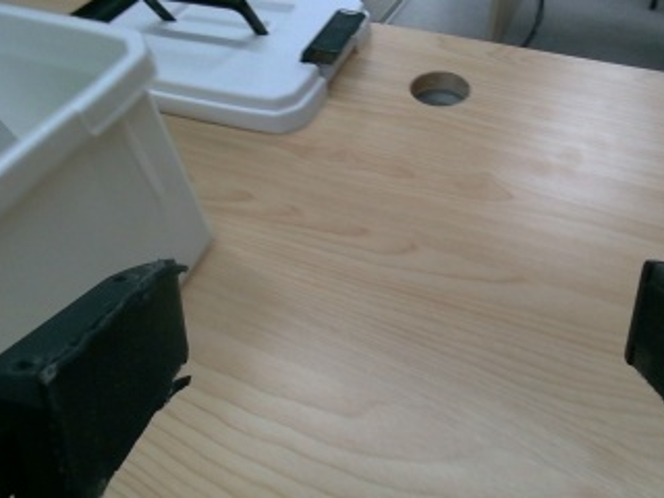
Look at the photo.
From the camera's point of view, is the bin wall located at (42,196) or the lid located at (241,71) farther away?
lid
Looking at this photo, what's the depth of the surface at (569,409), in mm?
205
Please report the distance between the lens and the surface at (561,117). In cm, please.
32.9
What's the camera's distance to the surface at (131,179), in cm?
20.8
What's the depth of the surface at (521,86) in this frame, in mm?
356
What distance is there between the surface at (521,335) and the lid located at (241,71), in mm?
277
